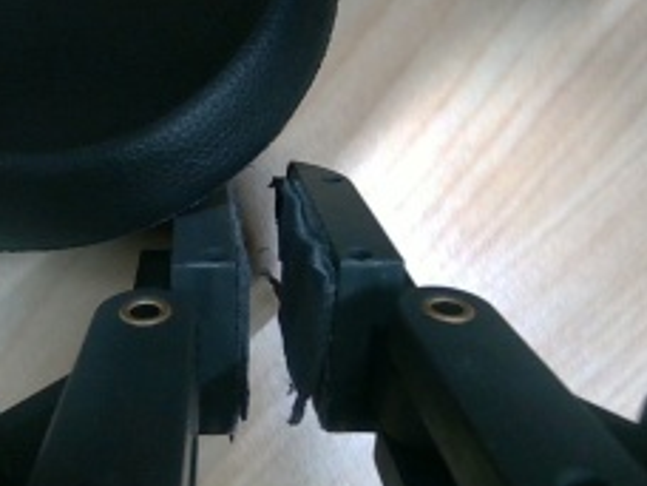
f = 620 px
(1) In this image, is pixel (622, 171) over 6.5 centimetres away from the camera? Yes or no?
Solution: yes
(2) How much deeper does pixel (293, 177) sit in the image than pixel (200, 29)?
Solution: 2.8 centimetres farther.
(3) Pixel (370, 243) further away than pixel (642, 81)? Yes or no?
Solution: no
